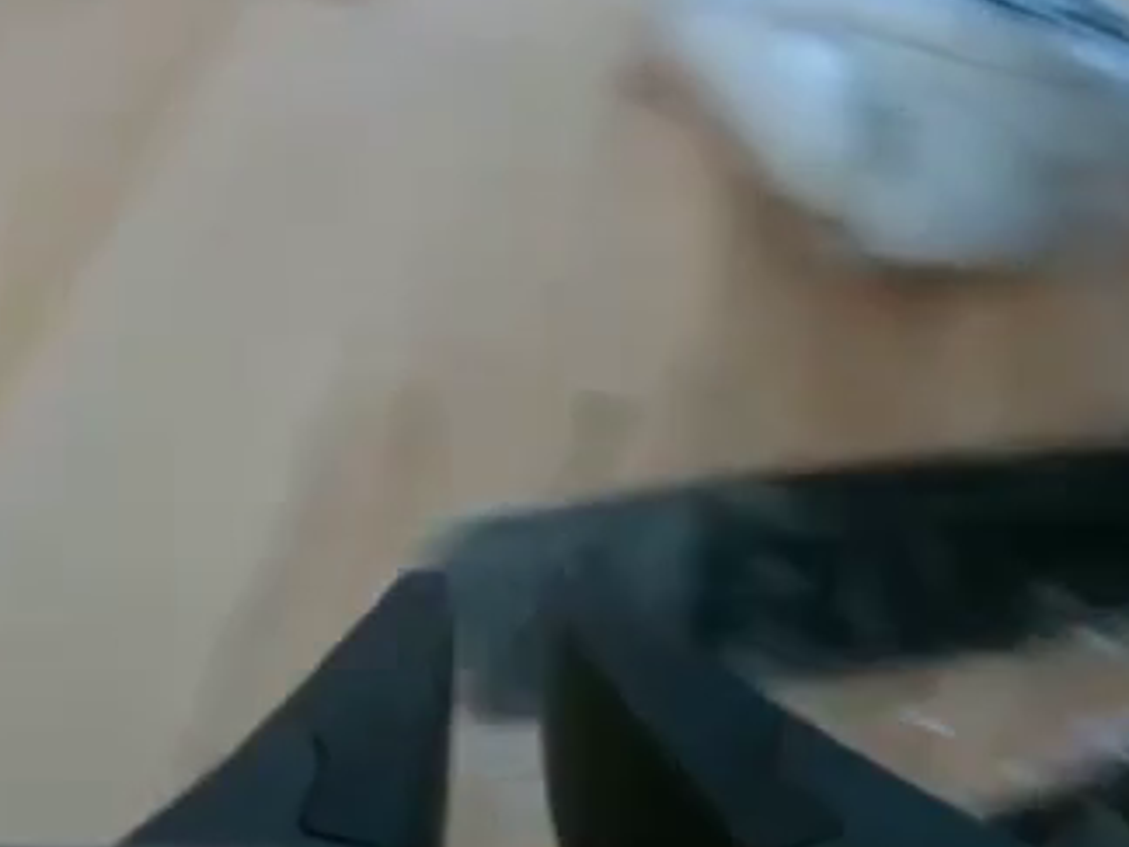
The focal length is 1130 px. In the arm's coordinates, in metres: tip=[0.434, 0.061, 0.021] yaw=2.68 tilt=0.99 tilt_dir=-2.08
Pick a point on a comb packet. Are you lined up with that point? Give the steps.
Comb packet: at (956, 562)
Spot straight below the gripper: (469, 732)
Gap right in the image ≈ 0.068 m
Gap up in the image ≈ 0.026 m
Image right, in the arm's axes = (cos(yaw), sin(yaw)) = (cos(2.68), sin(2.68)) = (-0.895, 0.445)
Image up, in the arm's axes = (-sin(yaw), cos(yaw)) = (-0.445, -0.895)
Move = gap right * image right + gap up * image up = 0.068 * (-0.895, 0.445) + 0.026 * (-0.445, -0.895) = (-0.072, 0.007) m
New position = tip + move = (0.434, 0.061) + (-0.072, 0.007) = (0.362, 0.068) m
Length of the move = sqrt((-0.072)^2 + 0.007^2) = 0.072 m
Lined up (within 0.02 m)? 0.072 >= 0.02, so no
